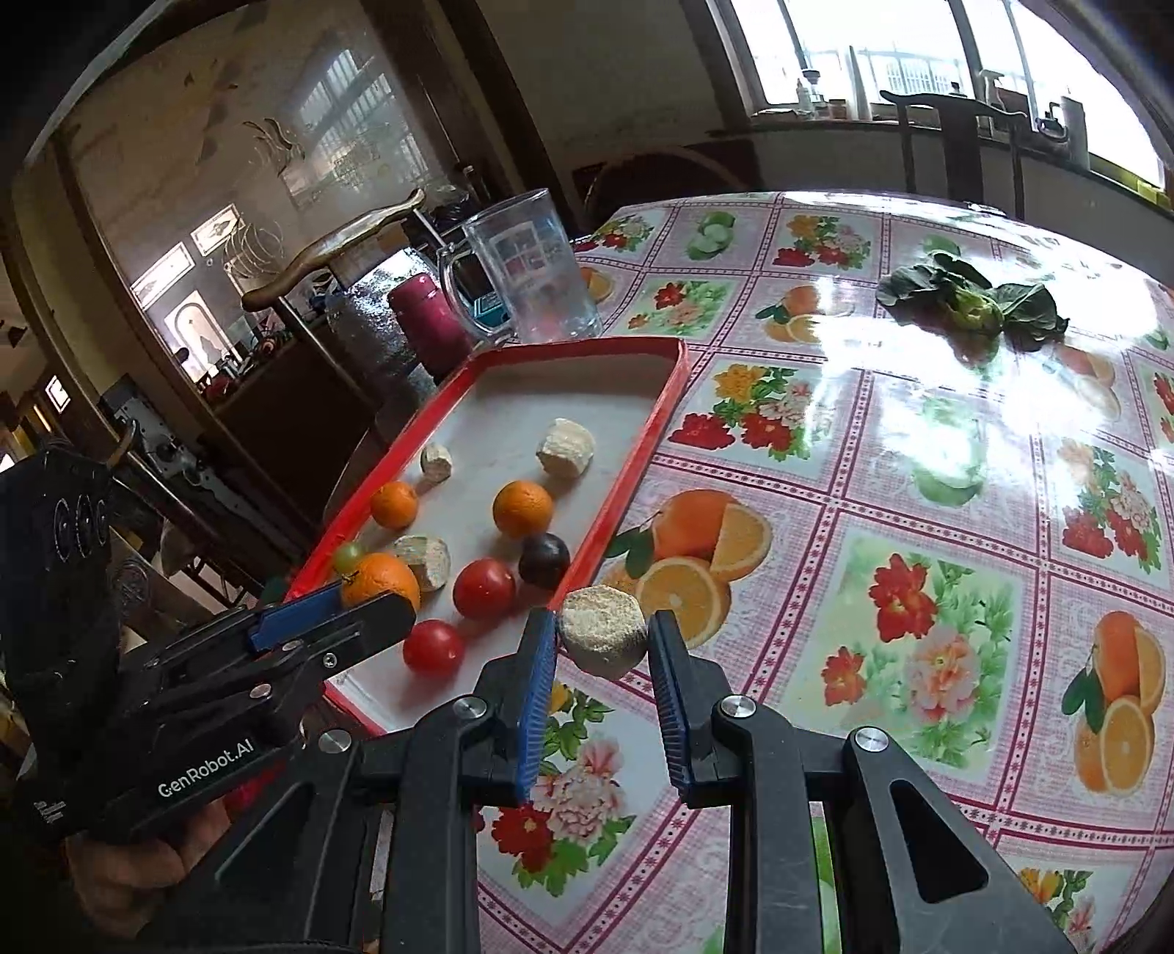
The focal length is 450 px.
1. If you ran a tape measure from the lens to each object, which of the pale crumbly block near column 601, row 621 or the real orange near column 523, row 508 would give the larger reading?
the real orange
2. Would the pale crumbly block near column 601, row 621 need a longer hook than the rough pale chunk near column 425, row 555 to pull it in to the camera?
no
